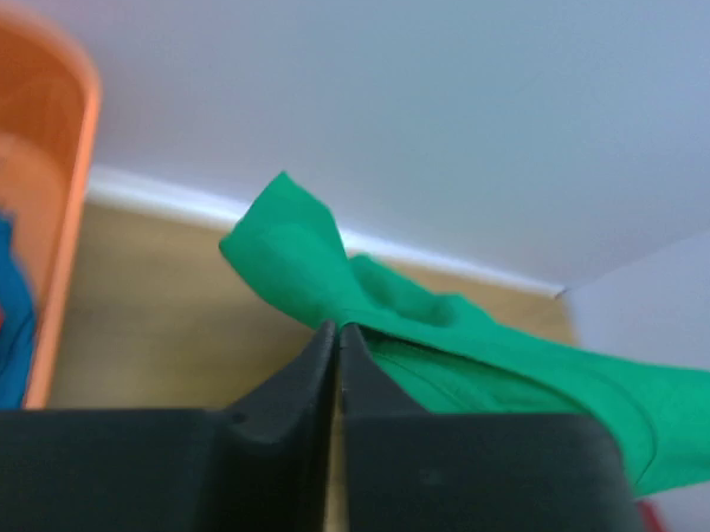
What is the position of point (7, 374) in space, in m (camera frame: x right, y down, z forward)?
(-0.275, 0.086, 0.363)

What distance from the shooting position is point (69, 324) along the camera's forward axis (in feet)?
1.465

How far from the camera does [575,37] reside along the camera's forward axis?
0.438 meters

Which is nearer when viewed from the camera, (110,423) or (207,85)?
(110,423)

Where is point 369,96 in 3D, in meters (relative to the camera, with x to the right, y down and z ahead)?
(0.015, -0.176, 0.482)

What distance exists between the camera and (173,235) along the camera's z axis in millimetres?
550

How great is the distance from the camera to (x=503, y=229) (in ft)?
2.430

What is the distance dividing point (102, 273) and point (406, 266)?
0.435 meters

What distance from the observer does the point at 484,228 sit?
732 mm

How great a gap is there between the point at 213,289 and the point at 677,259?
2.622 ft

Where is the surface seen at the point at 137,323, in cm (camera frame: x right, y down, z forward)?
(-22.7, 6.0, 48.2)

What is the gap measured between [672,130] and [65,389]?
728 millimetres

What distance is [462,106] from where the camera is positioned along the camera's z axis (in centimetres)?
50.4

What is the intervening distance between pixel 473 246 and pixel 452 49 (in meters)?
0.396

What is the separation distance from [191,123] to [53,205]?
161mm

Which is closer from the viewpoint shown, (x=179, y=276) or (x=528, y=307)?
(x=179, y=276)

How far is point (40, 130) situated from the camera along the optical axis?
455 millimetres

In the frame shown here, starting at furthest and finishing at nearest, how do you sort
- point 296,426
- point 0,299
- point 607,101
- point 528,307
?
point 528,307
point 607,101
point 0,299
point 296,426

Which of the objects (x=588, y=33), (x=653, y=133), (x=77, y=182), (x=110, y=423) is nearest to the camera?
(x=110, y=423)

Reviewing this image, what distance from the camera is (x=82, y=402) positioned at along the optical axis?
42.2 cm

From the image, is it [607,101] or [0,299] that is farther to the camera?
[607,101]

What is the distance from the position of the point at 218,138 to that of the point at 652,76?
0.473 meters

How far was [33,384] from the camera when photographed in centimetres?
26.9
